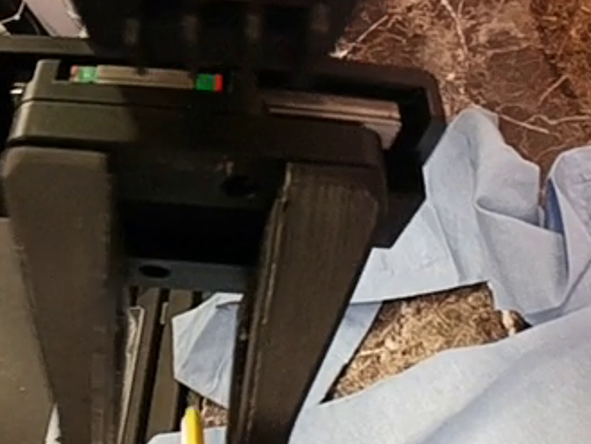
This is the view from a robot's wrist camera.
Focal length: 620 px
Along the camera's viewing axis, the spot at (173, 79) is 113 mm out.
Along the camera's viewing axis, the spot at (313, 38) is 75 mm out.
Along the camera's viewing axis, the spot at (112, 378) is 100 mm out.
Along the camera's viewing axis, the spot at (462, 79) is 478 mm out.
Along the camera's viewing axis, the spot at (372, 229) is 109 mm out.
